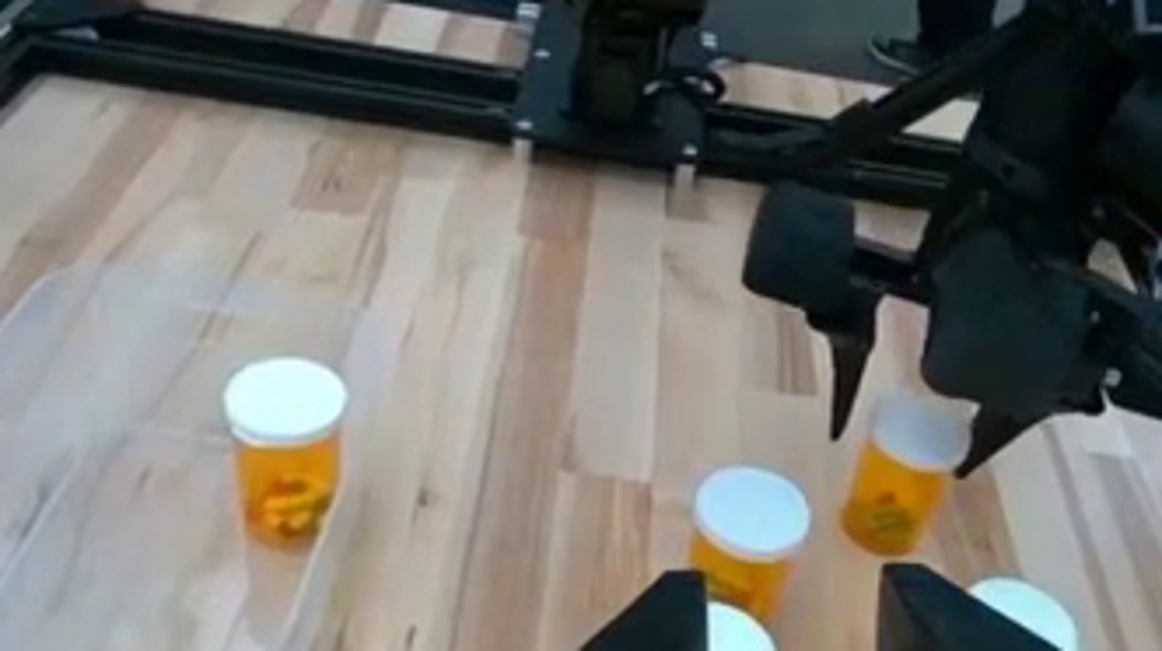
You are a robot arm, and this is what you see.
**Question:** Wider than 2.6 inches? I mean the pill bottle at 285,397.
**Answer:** nope

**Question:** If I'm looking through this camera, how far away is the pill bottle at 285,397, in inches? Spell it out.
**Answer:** seventeen inches

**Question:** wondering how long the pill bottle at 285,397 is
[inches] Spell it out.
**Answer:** three inches

